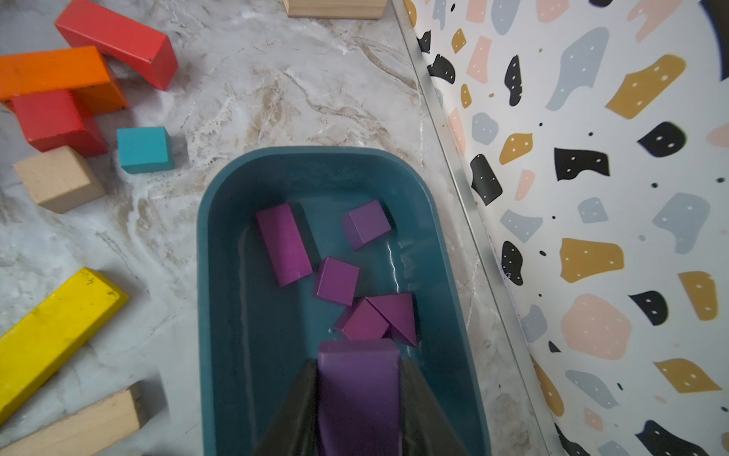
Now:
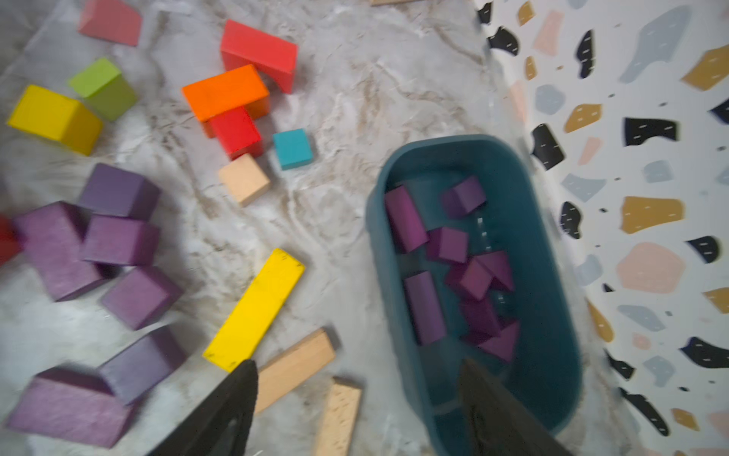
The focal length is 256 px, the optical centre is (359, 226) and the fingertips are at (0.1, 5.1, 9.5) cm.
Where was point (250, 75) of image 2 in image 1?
[87, 56]
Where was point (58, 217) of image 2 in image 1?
out of view
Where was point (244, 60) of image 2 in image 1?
[86, 40]
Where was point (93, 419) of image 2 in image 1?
out of view
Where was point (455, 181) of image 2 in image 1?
[358, 204]
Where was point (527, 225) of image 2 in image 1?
[436, 263]
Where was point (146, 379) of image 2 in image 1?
out of view
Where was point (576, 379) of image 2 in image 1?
out of view
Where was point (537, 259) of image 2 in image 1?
[441, 305]
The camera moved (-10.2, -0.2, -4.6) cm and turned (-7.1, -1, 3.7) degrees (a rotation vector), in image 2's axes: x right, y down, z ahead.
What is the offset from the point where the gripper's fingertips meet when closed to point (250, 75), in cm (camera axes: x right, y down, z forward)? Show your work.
Match in image 1: (87, 56)
Lens distortion: small
Corrected for the turn = (87, 56) rotated by (7.1, 1, -3.7) degrees = (60, 30)
Parallax in x = 60 − 250 = -190 px
Pixels from centre = 60 − 359 = -299 px
Depth = (focal length × move right − pixels from centre × move ahead) / parallax = (256 × (-10.2) − (-299) × (-4.6)) / (-190) = (-2611.2 − 1375.4) / (-190) = -3986.6 / (-190) = 21.0 cm
Right of the camera ≈ -9.0 cm
Down from the camera ≈ -11.6 cm
Offset = (right, down, depth) − fingertips = (-9.0, -11.6, 21.0) − (0.1, 5.1, 9.5) = (-9.1, -16.7, 11.5) cm
Is that point where the fingertips would close? no
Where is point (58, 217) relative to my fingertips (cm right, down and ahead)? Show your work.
Match in image 1: out of view, so can't triangulate
Estimated depth ≈ 17.2 cm
Right of the camera = (x − centre x) × depth / focal length = (58 − 359) × 17.2 / 256 = -20.2 cm
Down from the camera = (y − centre y) × depth / focal length = (217 − 226) × 17.2 / 256 = -0.6 cm
Offset = (right, down, depth) − fingertips = (-20.2, -0.6, 17.2) − (0.1, 5.1, 9.5) = (-20.3, -5.7, 7.7) cm
Is that point where the fingertips would close? no
